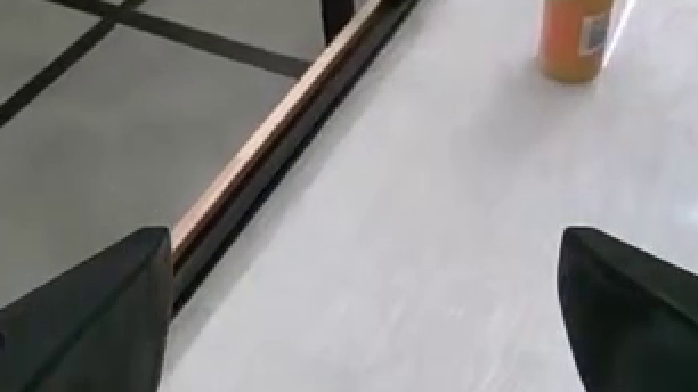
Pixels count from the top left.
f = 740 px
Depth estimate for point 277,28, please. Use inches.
82.1 in.
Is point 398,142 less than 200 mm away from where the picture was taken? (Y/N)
N.
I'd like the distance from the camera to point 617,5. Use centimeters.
61.1 cm.
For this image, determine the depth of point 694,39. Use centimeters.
57.4 cm.
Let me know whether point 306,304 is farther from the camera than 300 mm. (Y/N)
Y.
